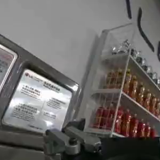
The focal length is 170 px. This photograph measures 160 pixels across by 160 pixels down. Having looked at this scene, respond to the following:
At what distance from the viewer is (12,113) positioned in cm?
27.8

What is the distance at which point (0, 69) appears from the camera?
10.76 inches

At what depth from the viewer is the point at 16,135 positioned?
11.00 inches

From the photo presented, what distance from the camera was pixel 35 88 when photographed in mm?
310

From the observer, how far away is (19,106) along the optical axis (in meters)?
0.288

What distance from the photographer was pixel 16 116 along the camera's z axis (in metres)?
0.283

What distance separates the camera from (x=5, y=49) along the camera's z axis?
0.924ft

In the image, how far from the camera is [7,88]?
0.278m
